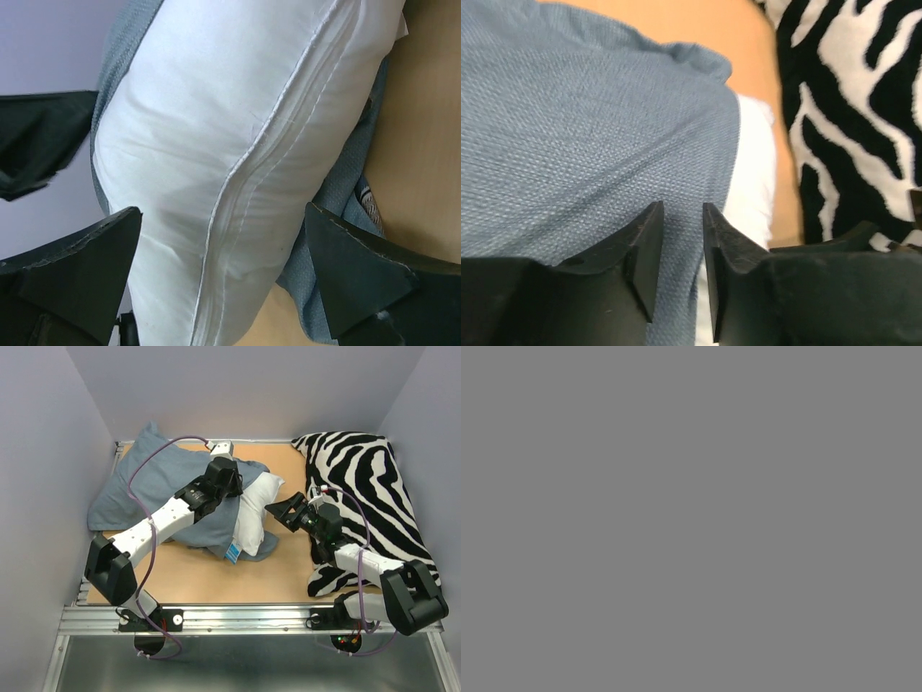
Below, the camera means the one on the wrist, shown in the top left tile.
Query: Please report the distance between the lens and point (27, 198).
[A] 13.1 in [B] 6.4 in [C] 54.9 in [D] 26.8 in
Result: D
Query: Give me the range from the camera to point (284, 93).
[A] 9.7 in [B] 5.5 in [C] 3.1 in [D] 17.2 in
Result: B
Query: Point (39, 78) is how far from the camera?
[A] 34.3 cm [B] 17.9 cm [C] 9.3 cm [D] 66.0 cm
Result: D
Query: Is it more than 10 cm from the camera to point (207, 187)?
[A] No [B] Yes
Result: B
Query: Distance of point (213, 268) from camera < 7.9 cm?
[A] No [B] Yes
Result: A
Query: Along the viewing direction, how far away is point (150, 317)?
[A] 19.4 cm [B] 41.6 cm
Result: A
